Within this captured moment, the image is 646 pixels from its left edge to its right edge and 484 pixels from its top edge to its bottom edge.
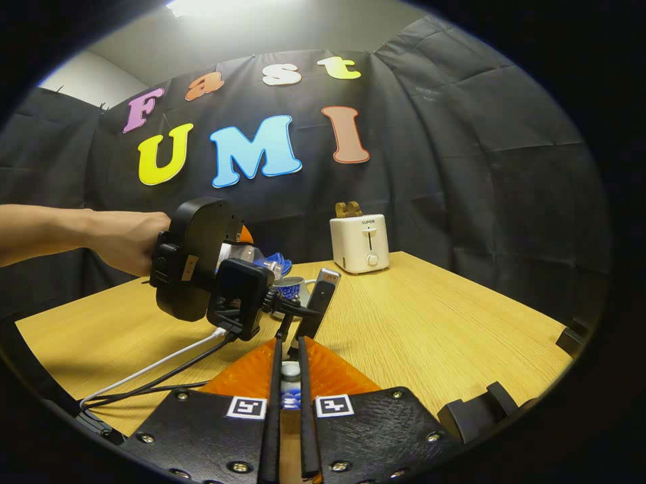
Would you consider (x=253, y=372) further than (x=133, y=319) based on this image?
No

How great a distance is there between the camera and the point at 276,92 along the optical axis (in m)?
0.742

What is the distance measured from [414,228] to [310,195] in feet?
1.387

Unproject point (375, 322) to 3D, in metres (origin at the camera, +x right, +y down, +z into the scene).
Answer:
(0.081, 0.132, 0.293)

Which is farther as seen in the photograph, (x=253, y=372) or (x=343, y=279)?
(x=343, y=279)

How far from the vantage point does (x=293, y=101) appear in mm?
749

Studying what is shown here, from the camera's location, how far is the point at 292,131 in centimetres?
74.9

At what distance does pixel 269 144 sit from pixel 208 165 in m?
0.259

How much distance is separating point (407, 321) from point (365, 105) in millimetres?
967

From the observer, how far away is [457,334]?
8.43 inches

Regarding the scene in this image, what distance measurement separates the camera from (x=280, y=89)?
0.743m

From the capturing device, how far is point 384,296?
1.272ft

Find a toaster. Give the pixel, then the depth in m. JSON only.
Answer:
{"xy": [359, 243], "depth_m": 0.546}

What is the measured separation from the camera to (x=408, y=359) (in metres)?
0.190

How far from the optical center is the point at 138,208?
26.00 inches

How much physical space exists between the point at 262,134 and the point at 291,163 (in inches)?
7.51

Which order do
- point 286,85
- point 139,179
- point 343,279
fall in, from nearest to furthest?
1. point 343,279
2. point 139,179
3. point 286,85

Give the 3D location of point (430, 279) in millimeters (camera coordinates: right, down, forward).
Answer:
(247, 94, 441)
